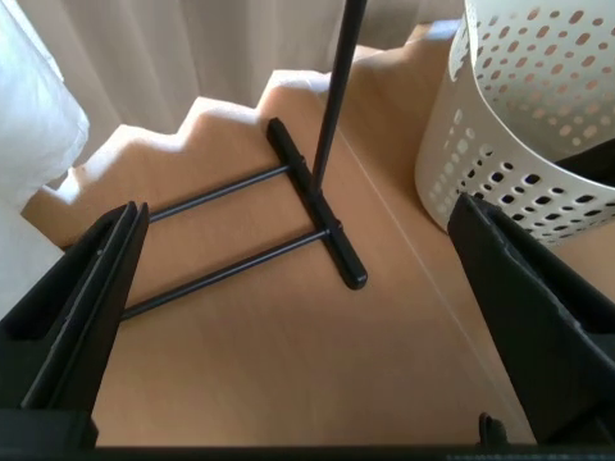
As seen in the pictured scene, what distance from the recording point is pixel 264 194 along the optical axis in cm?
86.9

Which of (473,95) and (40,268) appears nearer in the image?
(40,268)

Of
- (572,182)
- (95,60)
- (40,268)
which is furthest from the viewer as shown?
(95,60)

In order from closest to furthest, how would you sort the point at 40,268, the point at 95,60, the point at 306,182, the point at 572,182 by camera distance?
the point at 40,268 → the point at 572,182 → the point at 95,60 → the point at 306,182

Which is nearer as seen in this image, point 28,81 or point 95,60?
point 28,81

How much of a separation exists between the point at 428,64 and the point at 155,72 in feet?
2.21

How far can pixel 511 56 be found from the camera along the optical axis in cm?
81.4

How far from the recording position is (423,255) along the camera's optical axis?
843mm

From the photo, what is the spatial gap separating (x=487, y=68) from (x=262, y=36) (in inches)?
17.12

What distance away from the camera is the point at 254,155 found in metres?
0.91

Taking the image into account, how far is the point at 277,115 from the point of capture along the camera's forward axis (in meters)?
0.96

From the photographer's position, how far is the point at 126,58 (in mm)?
665

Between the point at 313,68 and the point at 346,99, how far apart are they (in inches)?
4.11

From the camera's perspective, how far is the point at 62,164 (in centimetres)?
48.7

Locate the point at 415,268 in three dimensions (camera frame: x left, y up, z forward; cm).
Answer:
(-20.3, -7.2, 83.0)

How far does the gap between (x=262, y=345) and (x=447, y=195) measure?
0.42 m

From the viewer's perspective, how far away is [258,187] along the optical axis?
34.41 inches

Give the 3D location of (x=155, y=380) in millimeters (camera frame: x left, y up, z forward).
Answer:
(262, -259, 699)

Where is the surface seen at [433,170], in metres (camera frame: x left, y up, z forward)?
(-0.219, 0.106, 0.768)

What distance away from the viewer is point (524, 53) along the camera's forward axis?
0.81 metres

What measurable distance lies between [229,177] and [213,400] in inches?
17.33

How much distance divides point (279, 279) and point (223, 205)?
195 mm

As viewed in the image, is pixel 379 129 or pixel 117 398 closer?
pixel 117 398
